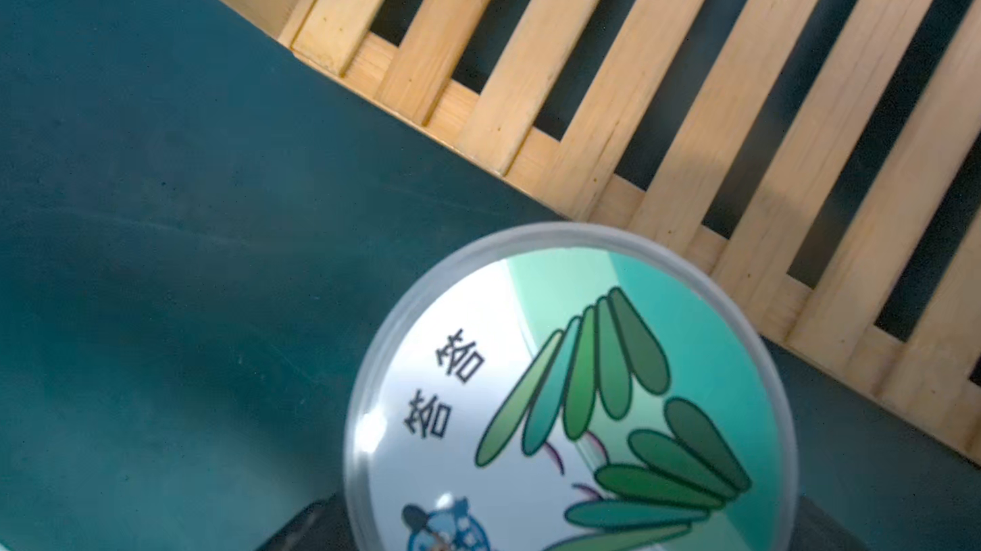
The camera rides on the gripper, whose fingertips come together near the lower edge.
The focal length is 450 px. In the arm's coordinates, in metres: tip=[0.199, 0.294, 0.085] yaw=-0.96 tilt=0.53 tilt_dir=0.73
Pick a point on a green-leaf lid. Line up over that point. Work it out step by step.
Green-leaf lid: at (571, 425)
Where the gripper would land: (555, 530)
Gap right in the picture ≈ 0.004 m
Gap up in the picture ≈ 0.024 m
Picture right, in the arm's axes = (cos(yaw), sin(yaw)) = (cos(-0.96), sin(-0.96)) = (0.574, -0.819)
Picture up, in the arm's axes = (-sin(yaw), cos(yaw)) = (0.819, 0.574)
Move = gap right * picture right + gap up * picture up = 0.004 * (0.574, -0.819) + 0.024 * (0.819, 0.574) = (0.022, 0.011) m
New position = tip + move = (0.199, 0.294) + (0.022, 0.011) = (0.221, 0.305) m
Distance to move = sqrt(0.022^2 + 0.011^2) = 0.025 m
Lined up before the move (within 0.02 m)? 0.025 >= 0.02, so no
